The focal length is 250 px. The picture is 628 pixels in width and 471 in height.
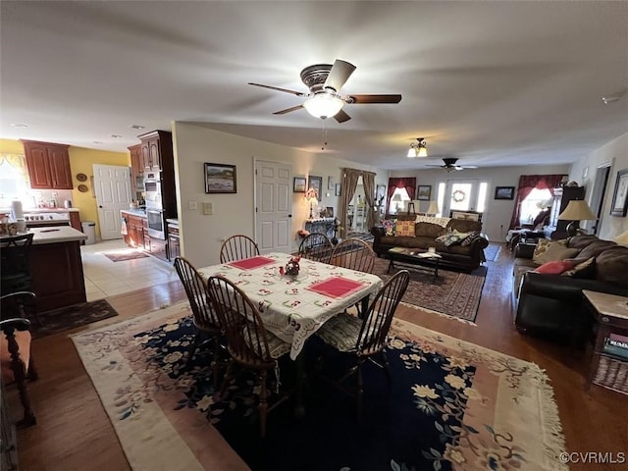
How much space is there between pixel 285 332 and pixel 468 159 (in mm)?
7189

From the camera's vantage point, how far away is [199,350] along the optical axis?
7.50ft

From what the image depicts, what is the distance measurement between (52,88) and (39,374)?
2655mm

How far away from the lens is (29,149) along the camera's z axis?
18.4ft

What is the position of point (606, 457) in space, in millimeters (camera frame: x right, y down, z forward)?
(1672, 1269, 1430)

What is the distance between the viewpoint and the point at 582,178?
5.84m

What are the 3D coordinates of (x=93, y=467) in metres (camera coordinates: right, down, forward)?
(-1.18, 1.24, 1.34)

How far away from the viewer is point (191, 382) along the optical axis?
6.32 ft

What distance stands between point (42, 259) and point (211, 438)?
9.87 ft

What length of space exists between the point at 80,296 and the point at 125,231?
147 inches

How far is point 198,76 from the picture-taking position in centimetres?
219

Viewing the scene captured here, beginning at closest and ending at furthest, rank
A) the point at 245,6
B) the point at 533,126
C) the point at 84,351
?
the point at 245,6 → the point at 84,351 → the point at 533,126

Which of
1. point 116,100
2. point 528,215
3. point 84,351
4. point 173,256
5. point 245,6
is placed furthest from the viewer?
point 528,215

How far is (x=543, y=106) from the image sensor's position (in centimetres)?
276

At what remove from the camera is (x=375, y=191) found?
9.45m

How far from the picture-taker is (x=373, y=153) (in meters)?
6.21

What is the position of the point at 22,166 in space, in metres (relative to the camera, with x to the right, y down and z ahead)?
(-6.61, -1.57, 5.67)

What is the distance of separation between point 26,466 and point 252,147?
14.8 feet

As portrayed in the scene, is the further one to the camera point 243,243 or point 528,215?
point 528,215

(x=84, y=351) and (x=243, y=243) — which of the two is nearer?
(x=84, y=351)

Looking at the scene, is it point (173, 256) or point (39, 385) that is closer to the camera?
point (39, 385)

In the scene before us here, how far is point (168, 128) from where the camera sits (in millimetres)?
4180

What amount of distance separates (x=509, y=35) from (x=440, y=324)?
2.62m
